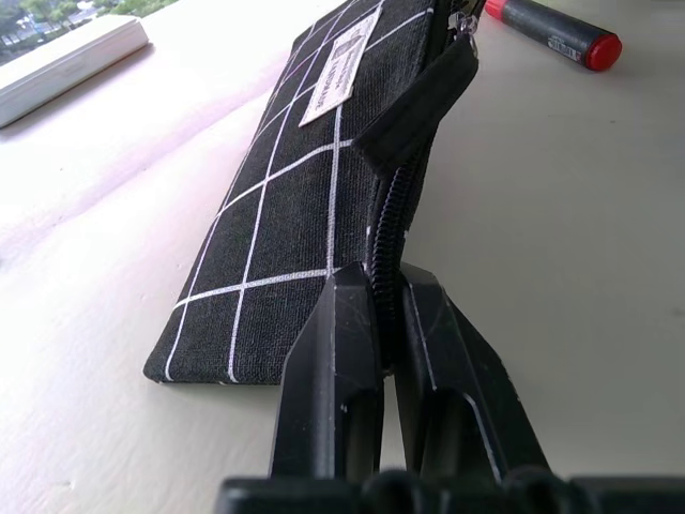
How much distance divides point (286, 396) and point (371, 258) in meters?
0.03

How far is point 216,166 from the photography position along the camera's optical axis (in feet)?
0.85

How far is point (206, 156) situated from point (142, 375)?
152 mm

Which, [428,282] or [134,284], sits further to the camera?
[134,284]

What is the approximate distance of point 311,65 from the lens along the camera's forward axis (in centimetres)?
21.7

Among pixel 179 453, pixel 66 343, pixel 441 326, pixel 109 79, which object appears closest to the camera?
pixel 441 326

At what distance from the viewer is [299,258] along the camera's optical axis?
0.430 ft

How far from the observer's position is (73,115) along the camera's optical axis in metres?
0.39

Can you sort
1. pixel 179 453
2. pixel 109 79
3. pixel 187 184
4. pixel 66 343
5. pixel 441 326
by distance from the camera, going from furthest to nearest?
pixel 109 79
pixel 187 184
pixel 66 343
pixel 179 453
pixel 441 326

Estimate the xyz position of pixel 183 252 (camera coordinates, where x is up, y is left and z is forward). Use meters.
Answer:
(0.002, 0.081, 0.211)

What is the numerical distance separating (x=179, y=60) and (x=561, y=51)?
340 mm

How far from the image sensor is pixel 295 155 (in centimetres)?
16.1

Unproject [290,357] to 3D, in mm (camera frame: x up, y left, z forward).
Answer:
(-16, 9, 67)

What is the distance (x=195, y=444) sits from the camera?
139 millimetres

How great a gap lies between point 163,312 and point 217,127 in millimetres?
156

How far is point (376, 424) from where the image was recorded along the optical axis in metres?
0.06

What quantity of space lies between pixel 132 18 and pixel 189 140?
0.717 feet

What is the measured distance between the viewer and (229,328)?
14.3 centimetres

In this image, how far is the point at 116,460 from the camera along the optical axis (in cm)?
14.2

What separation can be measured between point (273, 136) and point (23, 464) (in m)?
0.16

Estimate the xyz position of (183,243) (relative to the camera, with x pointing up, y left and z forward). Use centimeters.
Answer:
(0.7, 8.3, 21.5)

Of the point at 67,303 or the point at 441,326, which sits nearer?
the point at 441,326
